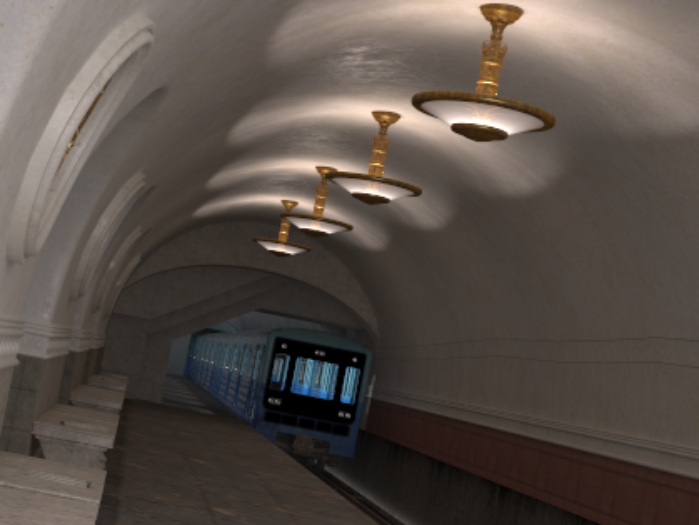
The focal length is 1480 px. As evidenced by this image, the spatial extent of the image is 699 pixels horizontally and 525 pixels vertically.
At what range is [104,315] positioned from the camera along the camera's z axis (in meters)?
23.9

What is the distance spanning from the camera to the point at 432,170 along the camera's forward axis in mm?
17706

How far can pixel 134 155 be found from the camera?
10902 mm

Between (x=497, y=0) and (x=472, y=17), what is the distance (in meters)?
0.56

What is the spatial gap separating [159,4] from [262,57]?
4.45 metres

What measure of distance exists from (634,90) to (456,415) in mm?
11798

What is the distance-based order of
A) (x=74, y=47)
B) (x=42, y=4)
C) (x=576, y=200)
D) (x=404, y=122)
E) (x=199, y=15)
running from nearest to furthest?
1. (x=42, y=4)
2. (x=74, y=47)
3. (x=199, y=15)
4. (x=576, y=200)
5. (x=404, y=122)

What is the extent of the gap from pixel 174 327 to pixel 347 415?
4.36m

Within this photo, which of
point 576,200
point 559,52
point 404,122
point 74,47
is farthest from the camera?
point 404,122

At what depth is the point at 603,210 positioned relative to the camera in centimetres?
1420

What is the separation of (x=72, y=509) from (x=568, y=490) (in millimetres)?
11230

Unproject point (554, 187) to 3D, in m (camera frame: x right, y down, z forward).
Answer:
(2.01, -0.74, 14.91)

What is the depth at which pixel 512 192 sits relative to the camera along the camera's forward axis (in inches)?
638

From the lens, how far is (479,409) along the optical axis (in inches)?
832

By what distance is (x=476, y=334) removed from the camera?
21.4 metres

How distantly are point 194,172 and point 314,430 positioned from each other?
1365 centimetres

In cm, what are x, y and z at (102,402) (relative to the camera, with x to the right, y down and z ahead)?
(-281, 160, 1667)

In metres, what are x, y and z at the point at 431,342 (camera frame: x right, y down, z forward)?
(1.33, 1.33, 24.77)

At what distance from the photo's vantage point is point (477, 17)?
10.9 meters

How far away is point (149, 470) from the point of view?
1437 cm

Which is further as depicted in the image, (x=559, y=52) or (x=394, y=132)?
(x=394, y=132)

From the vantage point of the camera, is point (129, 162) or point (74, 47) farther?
point (129, 162)

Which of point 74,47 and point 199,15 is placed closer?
point 74,47
